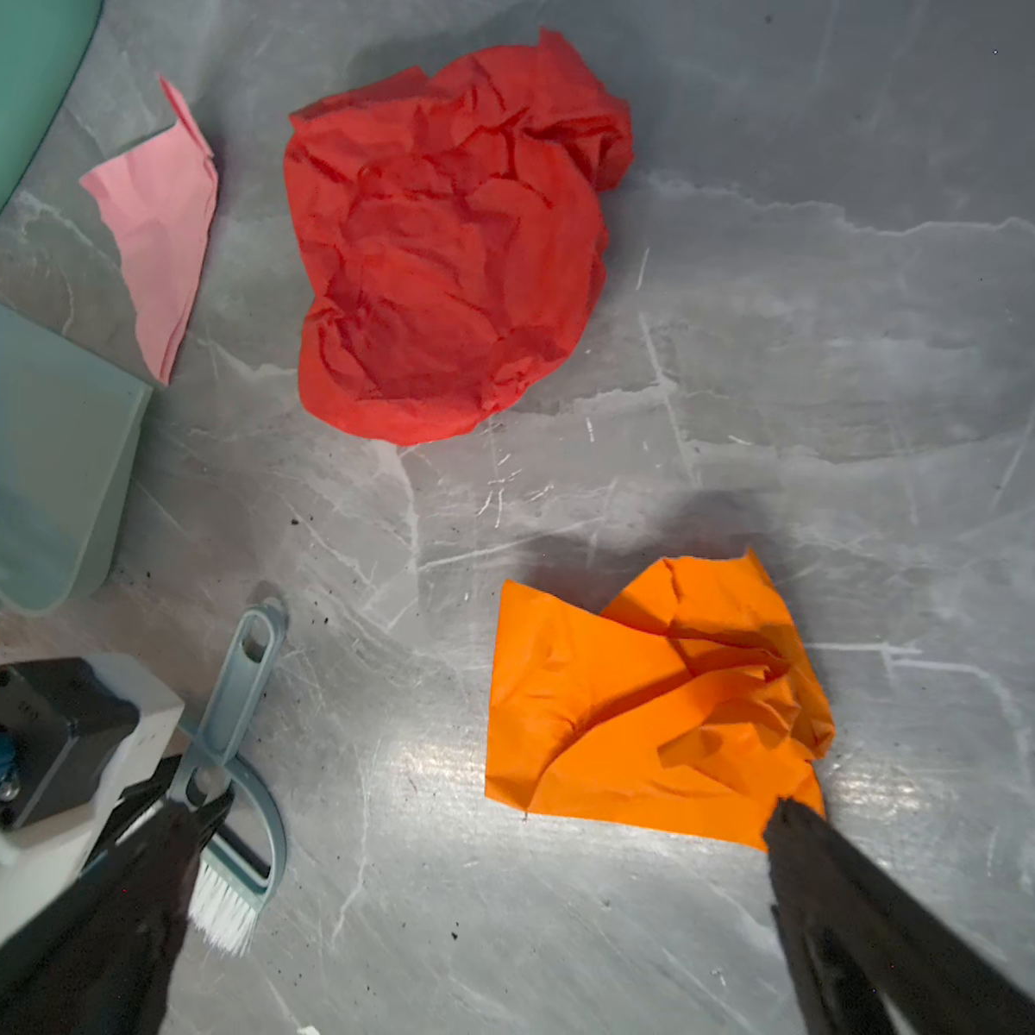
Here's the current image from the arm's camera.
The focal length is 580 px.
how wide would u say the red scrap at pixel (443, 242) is 92mm
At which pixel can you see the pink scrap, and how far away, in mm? (161, 234), 241mm
